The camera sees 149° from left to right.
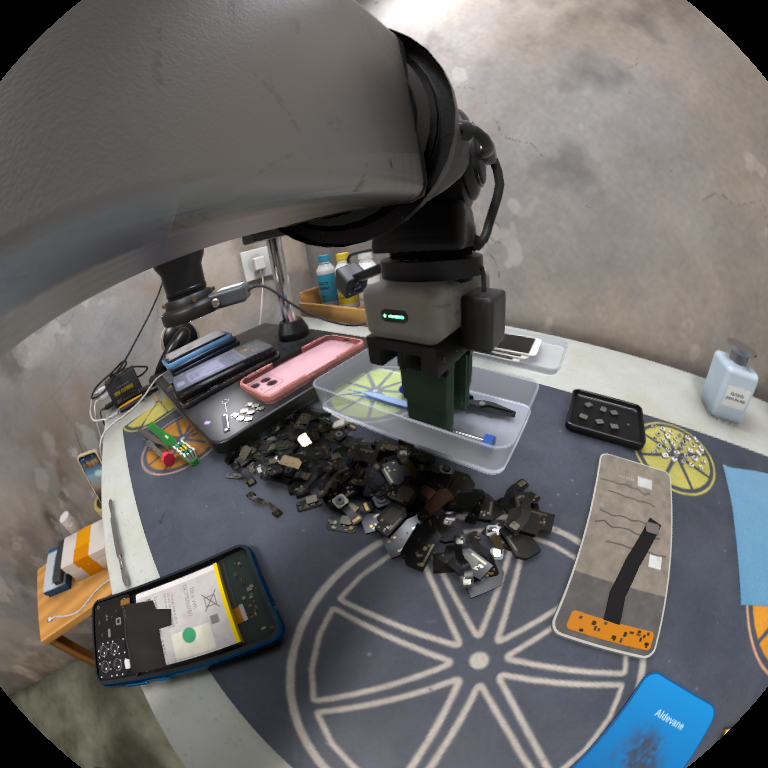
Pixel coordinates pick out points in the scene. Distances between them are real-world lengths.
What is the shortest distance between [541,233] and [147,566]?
2.076 ft

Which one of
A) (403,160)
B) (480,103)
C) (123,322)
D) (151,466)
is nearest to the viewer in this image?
(403,160)

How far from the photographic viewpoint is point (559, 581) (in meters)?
0.12

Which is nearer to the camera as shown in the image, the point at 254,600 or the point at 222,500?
the point at 254,600

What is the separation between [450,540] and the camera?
164 millimetres

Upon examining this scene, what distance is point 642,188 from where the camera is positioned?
9.23 inches

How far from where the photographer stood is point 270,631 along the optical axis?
0.377 feet

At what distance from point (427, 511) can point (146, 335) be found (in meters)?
0.72

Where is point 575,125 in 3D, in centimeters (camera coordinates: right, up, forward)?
(28.4, 38.4, 24.8)

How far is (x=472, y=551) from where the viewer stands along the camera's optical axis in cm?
14.9

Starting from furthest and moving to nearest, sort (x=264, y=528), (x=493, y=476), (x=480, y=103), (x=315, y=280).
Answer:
1. (x=315, y=280)
2. (x=480, y=103)
3. (x=493, y=476)
4. (x=264, y=528)

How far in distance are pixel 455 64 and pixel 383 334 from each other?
1.845ft

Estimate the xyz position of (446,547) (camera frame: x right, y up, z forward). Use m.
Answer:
(0.039, -0.101, 0.160)

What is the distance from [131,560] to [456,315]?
317 millimetres

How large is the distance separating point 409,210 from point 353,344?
0.33m

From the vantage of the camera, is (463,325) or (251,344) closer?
(463,325)

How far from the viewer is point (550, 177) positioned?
325 mm

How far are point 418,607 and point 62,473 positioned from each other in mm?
868

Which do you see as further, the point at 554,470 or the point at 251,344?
the point at 251,344

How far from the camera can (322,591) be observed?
5.66 inches

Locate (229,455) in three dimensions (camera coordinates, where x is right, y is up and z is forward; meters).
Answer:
(-0.150, -0.069, 0.253)

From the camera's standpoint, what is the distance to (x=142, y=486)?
0.22 m

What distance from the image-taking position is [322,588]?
0.478ft
